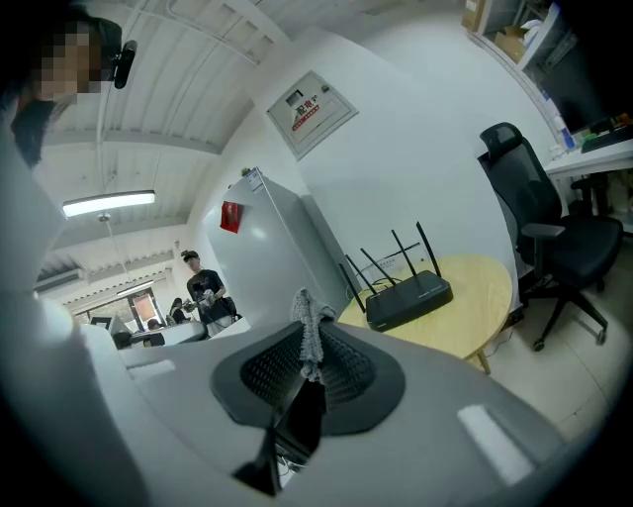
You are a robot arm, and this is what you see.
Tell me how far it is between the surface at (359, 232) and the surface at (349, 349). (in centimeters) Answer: 71 cm
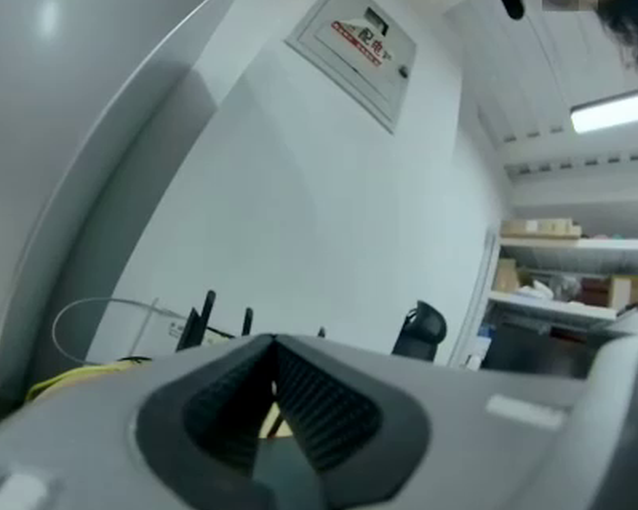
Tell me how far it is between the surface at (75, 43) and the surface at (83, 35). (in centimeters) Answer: 1 cm
